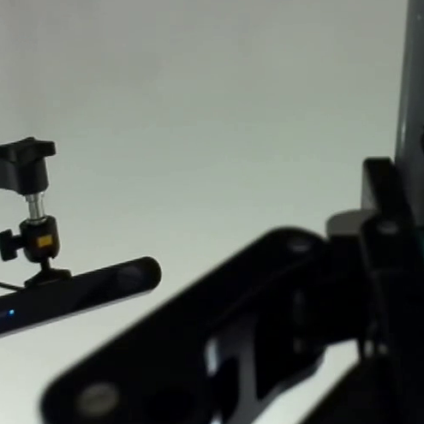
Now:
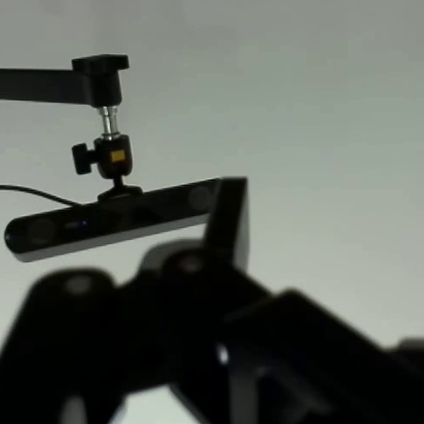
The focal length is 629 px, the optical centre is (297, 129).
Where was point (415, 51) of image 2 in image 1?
[335, 84]
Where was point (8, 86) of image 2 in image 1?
out of view
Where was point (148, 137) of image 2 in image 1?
[66, 165]
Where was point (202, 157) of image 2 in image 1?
[123, 184]
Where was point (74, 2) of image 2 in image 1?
out of view
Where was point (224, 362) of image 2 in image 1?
on the gripper
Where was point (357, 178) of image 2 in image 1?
[278, 204]
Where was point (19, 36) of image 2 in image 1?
out of view
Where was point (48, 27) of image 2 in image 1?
out of view
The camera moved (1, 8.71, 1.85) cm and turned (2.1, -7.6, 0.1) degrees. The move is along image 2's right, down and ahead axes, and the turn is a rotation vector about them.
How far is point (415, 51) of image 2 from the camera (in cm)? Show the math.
Match in image 1: (335, 84)
Lens distortion: small
With the camera's turn undone = (335, 84) rotated by (-2.1, 7.6, -0.1) degrees = (420, 106)
Disparity in y = 106 - 51 = 55 px
Pixels from centre = 106 - 129 = -23 px
Depth = (focal length · move down - pixels from centre · move ahead) / disparity = (629 · 8.71 - (-23) · 1.85) / 55 = (5478.59 - (-42.55)) / 55 = 5521.14 / 55 = 100.4 cm
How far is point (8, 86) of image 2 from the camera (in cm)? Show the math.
Match in image 1: out of view, so can't triangulate
Estimated depth ≈ 55.3 cm
